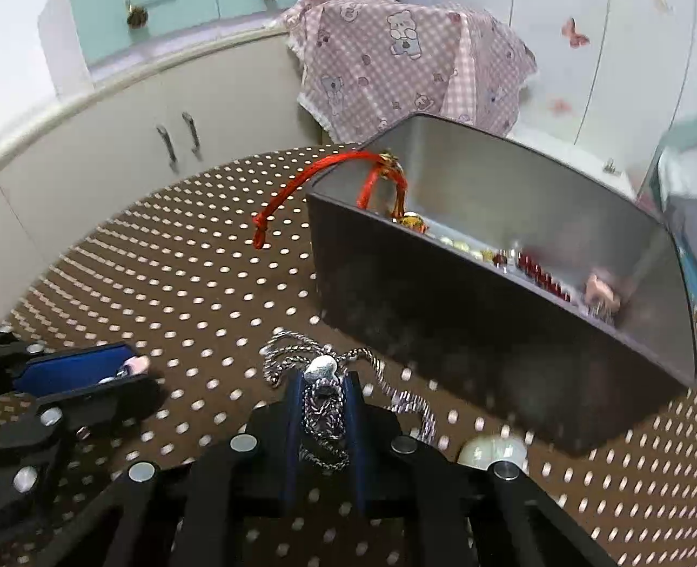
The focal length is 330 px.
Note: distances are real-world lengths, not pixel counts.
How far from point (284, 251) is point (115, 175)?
1.888 ft

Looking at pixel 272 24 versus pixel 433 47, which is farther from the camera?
pixel 272 24

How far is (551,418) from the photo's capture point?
95 mm

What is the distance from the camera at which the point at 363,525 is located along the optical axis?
0.092 meters

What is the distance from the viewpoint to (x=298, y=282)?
6.46 inches

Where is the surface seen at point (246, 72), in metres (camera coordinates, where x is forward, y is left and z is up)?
(0.675, 0.238, 0.522)

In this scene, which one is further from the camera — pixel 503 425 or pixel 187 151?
pixel 187 151

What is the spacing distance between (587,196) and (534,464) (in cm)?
11.7

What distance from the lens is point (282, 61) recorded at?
29.49 inches

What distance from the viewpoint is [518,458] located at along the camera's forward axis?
0.324 ft

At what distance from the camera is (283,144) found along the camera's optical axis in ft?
3.000

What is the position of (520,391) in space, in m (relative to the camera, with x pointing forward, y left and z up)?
(0.099, -0.059, -0.036)

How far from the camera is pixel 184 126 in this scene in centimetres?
61.0

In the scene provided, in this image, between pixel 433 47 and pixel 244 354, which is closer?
pixel 244 354

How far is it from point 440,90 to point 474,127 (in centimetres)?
68.9

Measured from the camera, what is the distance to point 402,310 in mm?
111

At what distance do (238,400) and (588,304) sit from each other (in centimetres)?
18.0
